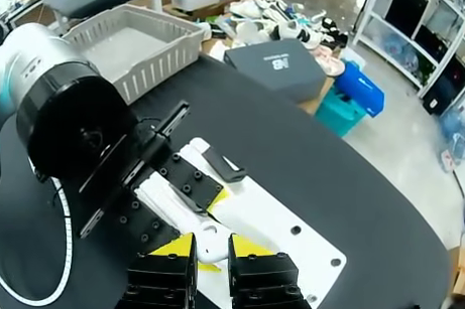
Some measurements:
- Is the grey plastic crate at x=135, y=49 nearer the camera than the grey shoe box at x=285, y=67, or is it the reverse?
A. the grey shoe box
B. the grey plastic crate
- B. the grey plastic crate
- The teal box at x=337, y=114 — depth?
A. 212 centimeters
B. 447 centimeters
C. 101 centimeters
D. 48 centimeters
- C. 101 centimeters
